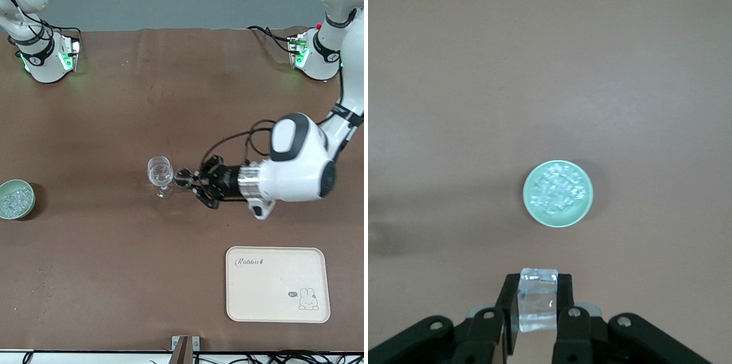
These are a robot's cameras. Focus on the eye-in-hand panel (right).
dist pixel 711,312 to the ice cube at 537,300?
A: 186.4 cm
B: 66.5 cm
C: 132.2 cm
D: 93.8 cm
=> B: 66.5 cm
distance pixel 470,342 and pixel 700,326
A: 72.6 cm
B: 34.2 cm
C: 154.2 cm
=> A: 72.6 cm
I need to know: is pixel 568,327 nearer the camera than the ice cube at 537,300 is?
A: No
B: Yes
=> B: Yes
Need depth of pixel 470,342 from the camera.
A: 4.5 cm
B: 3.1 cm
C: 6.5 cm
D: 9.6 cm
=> D: 9.6 cm
